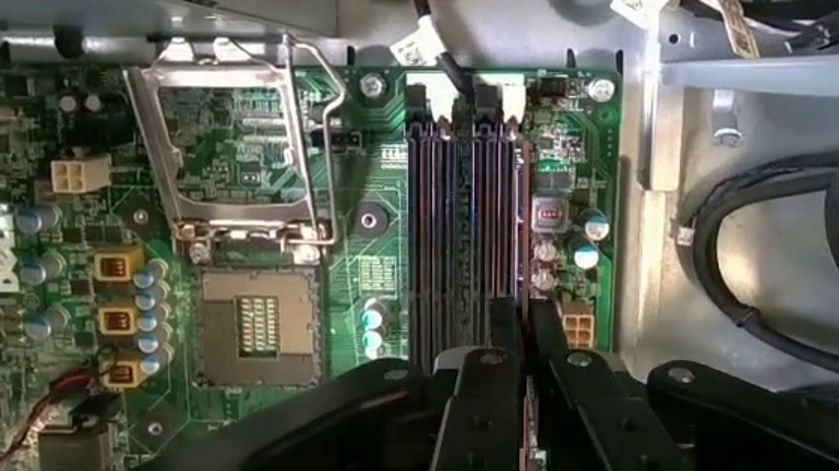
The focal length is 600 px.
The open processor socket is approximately 4 cm in width.
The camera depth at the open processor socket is 20 cm.
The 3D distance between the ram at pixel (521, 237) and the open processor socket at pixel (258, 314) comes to 9 cm.
